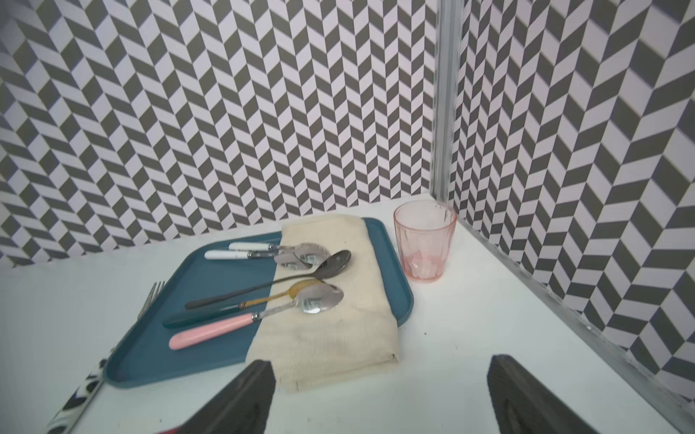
For the fingertips to be even with the flatter blue tray located at (143,362), the arm must advance 0.100 m.
To be level with the beige cloth located at (338,344), the gripper must still advance 0.095 m.
